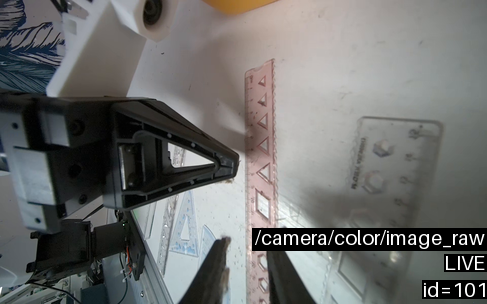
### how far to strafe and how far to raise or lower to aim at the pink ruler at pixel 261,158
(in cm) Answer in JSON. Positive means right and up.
{"right_cm": 1.3, "up_cm": 2.0}

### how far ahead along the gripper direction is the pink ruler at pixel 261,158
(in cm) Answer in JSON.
{"value_cm": 6.0}

